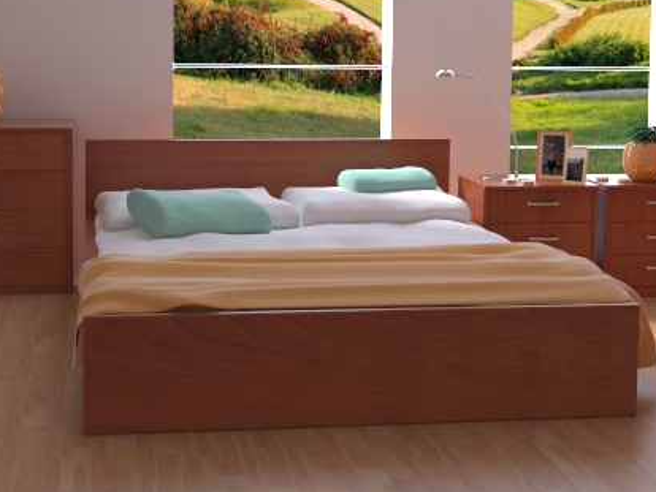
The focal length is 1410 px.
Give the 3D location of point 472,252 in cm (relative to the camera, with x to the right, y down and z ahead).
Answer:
(43, 2, 419)

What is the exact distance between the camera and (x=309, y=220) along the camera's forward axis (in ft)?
16.1

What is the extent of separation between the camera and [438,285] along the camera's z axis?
372 cm

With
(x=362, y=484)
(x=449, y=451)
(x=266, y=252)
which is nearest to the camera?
(x=362, y=484)

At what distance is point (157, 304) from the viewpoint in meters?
3.53

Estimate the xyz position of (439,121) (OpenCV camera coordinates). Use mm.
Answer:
(462, -518, 5795)

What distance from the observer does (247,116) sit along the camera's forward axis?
7.75 meters

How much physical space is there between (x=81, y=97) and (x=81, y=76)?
0.27 feet

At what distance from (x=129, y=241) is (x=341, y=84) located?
351cm

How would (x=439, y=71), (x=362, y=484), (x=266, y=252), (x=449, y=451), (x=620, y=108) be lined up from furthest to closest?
1. (x=620, y=108)
2. (x=439, y=71)
3. (x=266, y=252)
4. (x=449, y=451)
5. (x=362, y=484)

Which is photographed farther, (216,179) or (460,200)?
(216,179)

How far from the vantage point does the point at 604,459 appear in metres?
3.36

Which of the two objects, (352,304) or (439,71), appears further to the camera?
(439,71)

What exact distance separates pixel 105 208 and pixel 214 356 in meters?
1.55

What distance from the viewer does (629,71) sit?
7743mm

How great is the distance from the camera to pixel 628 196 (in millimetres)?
5246

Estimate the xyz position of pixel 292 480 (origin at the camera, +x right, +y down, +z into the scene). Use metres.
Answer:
(-0.08, 0.52, 3.18)

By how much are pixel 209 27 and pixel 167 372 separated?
441 centimetres

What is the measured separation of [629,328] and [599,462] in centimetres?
48

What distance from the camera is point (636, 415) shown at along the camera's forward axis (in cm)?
373

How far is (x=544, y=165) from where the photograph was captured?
17.5ft

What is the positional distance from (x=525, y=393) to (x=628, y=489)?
0.56 m
